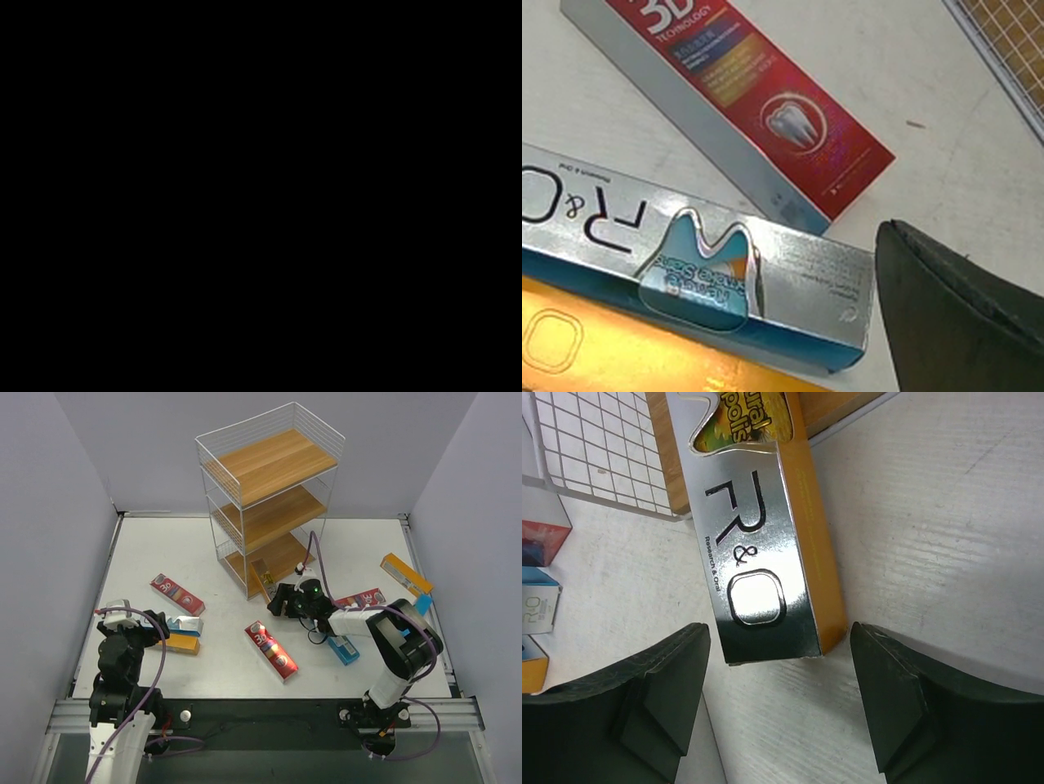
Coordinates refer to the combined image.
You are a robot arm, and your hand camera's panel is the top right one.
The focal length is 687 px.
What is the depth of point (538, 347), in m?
0.258
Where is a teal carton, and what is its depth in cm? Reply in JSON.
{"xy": [578, 225], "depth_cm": 29.2}
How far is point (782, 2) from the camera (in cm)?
42.8
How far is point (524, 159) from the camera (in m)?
0.300
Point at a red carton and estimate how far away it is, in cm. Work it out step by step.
Position in the image: (726, 68)
Opposite edges: (671, 121), (758, 30)
Span in pixels = √((758 − 671)² + (121 − 30)²) = 126 px
Real span ≈ 6.6 cm
Distance from the camera = focal length × real span / span in pixels = 687 × 6.6 / 126 = 36.0 cm
